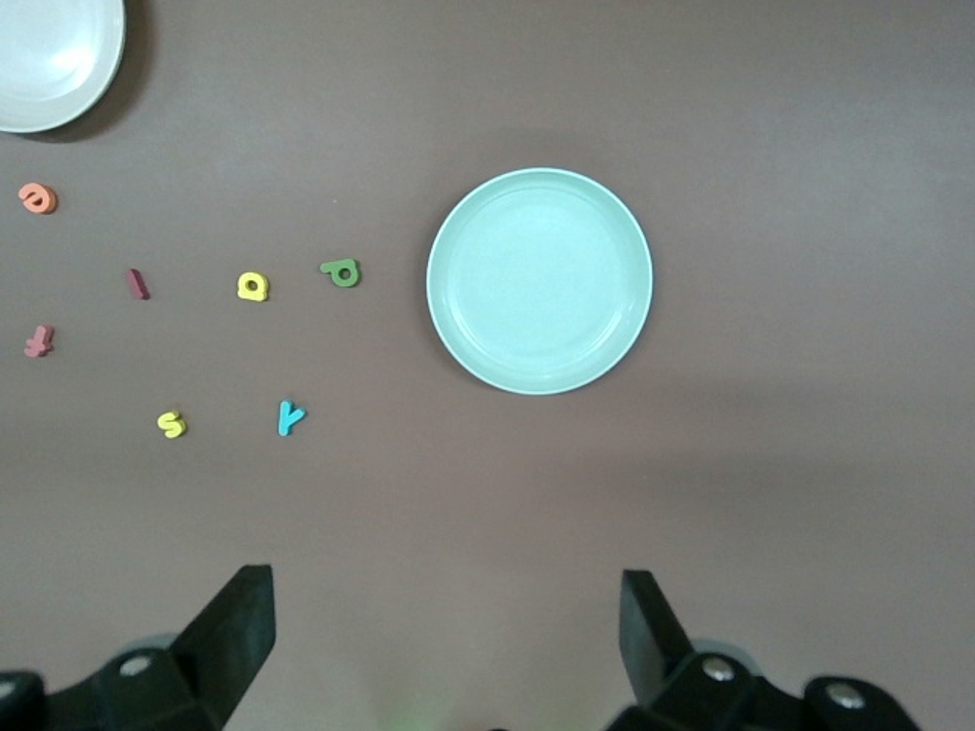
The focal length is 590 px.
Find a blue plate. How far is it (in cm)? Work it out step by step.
Location: (540, 270)
Endpoints: (427, 281), (651, 281)
Size in the image = 651 - 427 = 224 px
Physical size ~ 19.8 cm
Distance from the camera = focal length * physical size / size in the image = 590 * 19.8 / 224 = 52.2 cm
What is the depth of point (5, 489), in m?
0.596
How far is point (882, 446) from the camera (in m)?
0.574
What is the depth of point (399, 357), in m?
0.560
